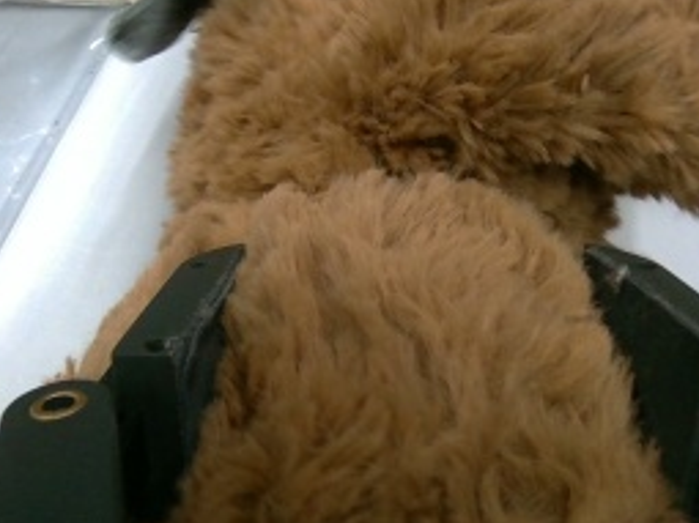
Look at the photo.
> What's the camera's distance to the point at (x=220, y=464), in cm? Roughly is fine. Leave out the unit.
8
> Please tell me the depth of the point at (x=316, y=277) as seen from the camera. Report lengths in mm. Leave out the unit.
91
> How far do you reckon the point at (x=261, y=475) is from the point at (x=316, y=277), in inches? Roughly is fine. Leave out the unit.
1
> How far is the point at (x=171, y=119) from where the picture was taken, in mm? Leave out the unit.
268
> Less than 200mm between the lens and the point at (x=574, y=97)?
Yes
